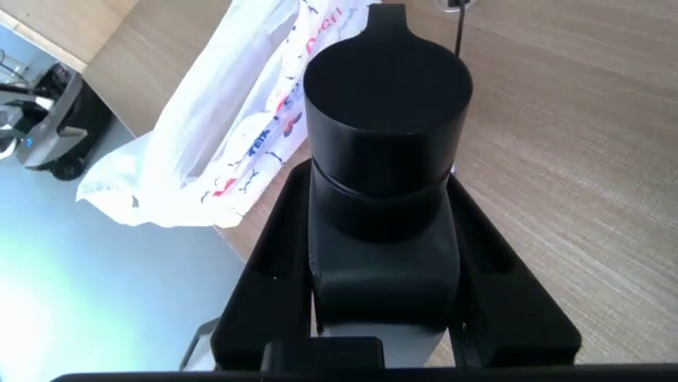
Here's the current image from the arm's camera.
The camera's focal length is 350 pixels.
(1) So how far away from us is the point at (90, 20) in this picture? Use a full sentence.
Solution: The distance between the lens and the point at (90, 20) is 64.2 centimeters.
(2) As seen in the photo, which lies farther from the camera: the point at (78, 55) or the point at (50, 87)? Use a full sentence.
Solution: Comparing how far the point at (78, 55) and the point at (50, 87) are from the camera, the farther is the point at (50, 87).
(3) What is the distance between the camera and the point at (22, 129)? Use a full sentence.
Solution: The point at (22, 129) has a depth from the camera of 168.8 centimeters.
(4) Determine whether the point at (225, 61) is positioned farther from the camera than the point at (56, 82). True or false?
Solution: false
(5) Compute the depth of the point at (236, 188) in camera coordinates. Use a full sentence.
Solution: From the lens, the point at (236, 188) is about 39.6 centimeters away.
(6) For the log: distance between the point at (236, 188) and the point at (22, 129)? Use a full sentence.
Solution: Going straight from the point at (236, 188) to the point at (22, 129) covers 196.2 centimeters.
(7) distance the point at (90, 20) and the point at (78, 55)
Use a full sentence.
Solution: The 3D distance between the point at (90, 20) and the point at (78, 55) comes to 7.0 centimeters.
